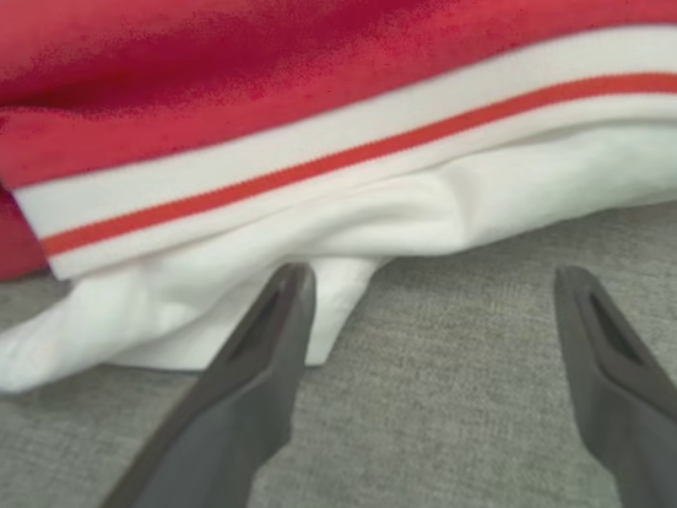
Of the two, the surface at 667,223 and the jersey seen at 303,37, the one nearest the camera is the jersey seen at 303,37.
Straight-line distance, the jersey seen at 303,37 to the surface at 37,495: 0.095 meters.
In camera coordinates, the surface at 44,365 has a depth of 0.111 meters.
In this image, the depth of the white fabric seen at 412,210 is roughly 0.114 meters.
The direct distance between the white fabric seen at 412,210 and the surface at 588,37 works out to 0.046 meters.
